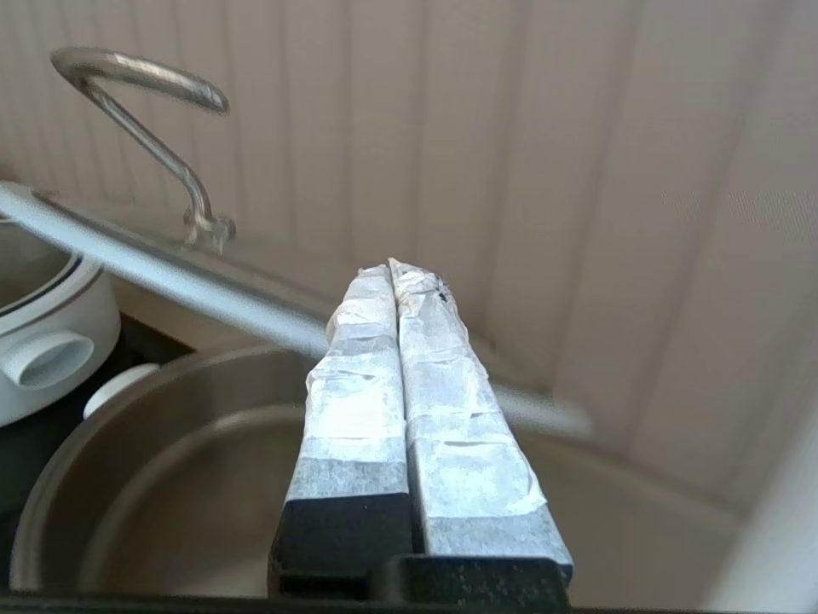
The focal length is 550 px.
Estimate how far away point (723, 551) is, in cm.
43.2
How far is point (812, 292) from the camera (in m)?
0.35
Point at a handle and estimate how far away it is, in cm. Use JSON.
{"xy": [45, 359], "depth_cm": 54.6}
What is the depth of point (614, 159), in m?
0.38
